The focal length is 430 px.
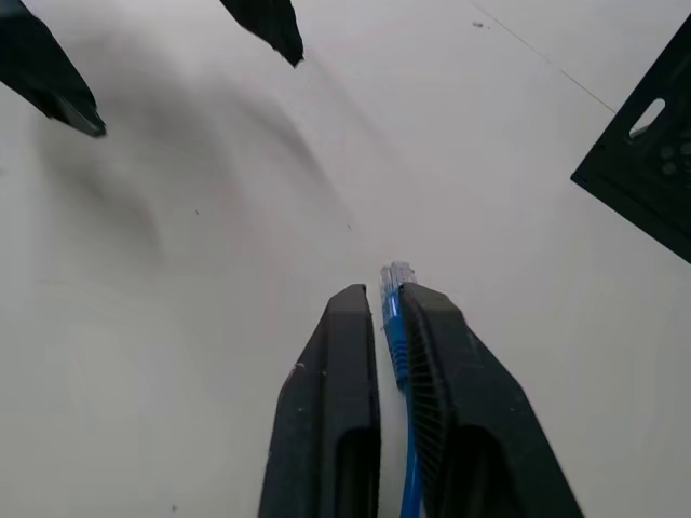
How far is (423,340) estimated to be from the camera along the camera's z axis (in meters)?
0.072

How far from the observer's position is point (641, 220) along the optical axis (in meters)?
0.204

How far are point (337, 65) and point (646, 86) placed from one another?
0.148 m

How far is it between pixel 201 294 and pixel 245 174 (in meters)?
0.059

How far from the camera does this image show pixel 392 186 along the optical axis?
0.184 m

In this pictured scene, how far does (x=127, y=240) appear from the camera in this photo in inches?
5.70

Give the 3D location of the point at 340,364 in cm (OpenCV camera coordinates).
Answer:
(0.0, 1.6, 6.7)

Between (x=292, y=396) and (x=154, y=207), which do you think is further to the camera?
(x=154, y=207)

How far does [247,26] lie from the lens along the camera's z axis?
0.161m

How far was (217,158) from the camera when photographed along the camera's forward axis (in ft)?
0.579

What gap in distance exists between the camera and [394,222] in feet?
0.557

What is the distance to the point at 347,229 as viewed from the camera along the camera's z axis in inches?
6.46

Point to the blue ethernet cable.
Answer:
(395,323)

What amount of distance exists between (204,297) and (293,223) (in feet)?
0.145

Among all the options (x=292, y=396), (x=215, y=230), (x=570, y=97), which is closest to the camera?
(x=292, y=396)

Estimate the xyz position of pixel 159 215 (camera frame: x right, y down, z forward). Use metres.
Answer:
(-0.065, -0.016, 0.153)

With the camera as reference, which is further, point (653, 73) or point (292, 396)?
point (653, 73)

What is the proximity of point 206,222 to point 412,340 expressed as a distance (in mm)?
103
